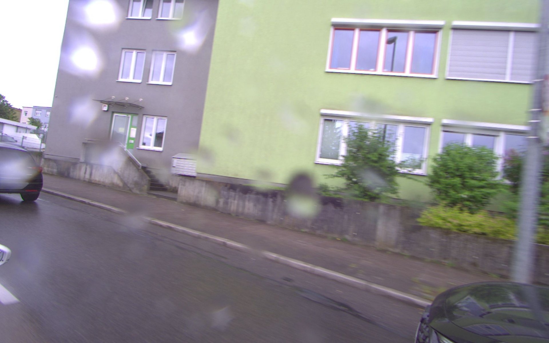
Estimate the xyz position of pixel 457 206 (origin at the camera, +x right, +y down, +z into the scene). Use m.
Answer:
(4.14, 0.60, 6.42)

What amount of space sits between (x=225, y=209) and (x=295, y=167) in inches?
113

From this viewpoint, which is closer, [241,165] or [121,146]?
[241,165]

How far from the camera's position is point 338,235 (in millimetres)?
7668

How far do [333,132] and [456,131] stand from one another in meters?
3.97

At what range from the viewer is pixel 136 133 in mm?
14216

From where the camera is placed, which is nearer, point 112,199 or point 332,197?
point 332,197

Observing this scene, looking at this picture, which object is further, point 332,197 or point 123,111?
point 123,111

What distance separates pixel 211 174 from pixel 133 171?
3.97 meters

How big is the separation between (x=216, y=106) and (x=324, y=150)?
14.3 ft

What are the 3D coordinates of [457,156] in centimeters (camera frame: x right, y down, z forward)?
(481, -57, 747)

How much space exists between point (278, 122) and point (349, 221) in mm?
4518

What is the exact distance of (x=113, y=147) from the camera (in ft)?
41.6

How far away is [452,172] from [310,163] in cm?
433

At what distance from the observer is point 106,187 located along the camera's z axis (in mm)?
12748

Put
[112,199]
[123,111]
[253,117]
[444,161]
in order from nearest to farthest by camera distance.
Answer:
[444,161]
[112,199]
[253,117]
[123,111]

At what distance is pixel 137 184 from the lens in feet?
39.1

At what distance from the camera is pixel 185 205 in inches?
411

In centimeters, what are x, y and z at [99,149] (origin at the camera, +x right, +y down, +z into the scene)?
(-818, -133, 1307)

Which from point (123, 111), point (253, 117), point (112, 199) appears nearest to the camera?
point (112, 199)

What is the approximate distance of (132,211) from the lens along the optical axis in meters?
7.64

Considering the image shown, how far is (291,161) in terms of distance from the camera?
10133 mm

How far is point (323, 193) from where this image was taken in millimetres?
8154
